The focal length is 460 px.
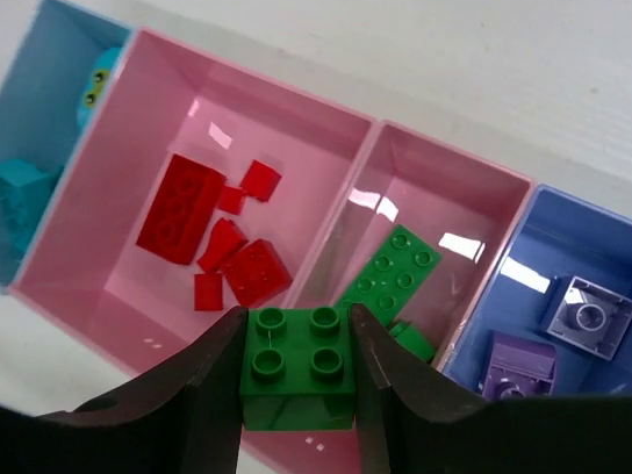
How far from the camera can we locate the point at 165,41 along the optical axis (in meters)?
0.253

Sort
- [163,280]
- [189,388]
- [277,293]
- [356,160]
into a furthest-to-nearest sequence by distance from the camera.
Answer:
[163,280]
[277,293]
[356,160]
[189,388]

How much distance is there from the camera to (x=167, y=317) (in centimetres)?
30.6

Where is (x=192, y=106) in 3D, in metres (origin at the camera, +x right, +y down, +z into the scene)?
(-0.085, -0.090, 0.320)

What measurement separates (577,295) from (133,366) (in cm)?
22.9

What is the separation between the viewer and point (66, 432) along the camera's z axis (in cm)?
3.2

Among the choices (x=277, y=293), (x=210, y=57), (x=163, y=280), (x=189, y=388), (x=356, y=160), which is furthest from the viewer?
(x=163, y=280)

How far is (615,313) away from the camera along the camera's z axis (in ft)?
0.727

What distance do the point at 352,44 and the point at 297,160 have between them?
8.4 centimetres

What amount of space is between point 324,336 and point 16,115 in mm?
277

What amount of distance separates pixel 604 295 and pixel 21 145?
1.171 ft

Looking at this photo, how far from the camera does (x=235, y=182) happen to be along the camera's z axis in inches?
12.00

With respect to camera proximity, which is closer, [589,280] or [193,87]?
[589,280]

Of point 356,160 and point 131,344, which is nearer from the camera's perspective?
point 356,160

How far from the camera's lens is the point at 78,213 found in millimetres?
272

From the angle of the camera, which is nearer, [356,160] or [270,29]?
[356,160]

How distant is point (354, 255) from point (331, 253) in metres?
0.047

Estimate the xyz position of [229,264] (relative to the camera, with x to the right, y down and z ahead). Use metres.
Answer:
(-0.052, 0.017, 0.278)

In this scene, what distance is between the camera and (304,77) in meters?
0.307

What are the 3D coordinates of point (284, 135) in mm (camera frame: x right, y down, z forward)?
(-21, -66, 300)

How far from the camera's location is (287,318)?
4.96 inches

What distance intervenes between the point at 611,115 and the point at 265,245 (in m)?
0.210

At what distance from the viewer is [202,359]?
0.317 ft
